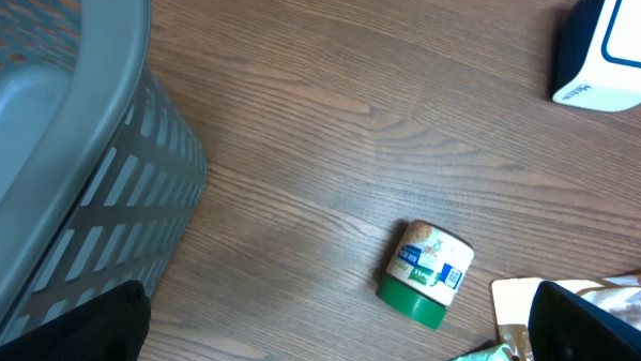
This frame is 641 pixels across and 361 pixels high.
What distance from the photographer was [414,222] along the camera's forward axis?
334mm

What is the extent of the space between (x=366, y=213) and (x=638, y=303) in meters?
0.319

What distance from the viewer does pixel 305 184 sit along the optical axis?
376mm

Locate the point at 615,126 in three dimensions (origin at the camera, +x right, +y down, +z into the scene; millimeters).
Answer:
(347, -63, 401)

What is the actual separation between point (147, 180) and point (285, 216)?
0.196m

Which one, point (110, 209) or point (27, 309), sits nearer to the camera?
point (27, 309)

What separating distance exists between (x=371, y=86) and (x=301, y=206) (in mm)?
157

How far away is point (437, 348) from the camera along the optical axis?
0.363 meters

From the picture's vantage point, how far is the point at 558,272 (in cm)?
37.8

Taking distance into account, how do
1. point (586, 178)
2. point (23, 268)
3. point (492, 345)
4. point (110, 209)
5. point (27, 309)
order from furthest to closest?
point (586, 178) → point (492, 345) → point (110, 209) → point (27, 309) → point (23, 268)

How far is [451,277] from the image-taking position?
0.306 m

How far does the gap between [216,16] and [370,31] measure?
17.7 centimetres

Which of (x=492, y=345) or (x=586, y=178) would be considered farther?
(x=586, y=178)

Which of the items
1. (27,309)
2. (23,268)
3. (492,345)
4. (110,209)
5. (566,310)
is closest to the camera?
(566,310)

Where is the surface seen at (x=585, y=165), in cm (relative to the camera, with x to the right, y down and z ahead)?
(30.6, -1.7, 39.4)

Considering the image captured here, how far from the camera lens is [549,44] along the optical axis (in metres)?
0.409

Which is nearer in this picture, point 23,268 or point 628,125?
point 23,268

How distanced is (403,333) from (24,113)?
0.446 m

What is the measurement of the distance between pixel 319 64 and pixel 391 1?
0.117 meters

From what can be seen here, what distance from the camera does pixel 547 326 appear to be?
0.079 meters

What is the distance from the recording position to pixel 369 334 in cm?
36.1

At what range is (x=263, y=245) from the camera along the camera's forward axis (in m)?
0.366

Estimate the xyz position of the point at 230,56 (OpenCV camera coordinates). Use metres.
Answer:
(-0.100, -0.139, 0.389)
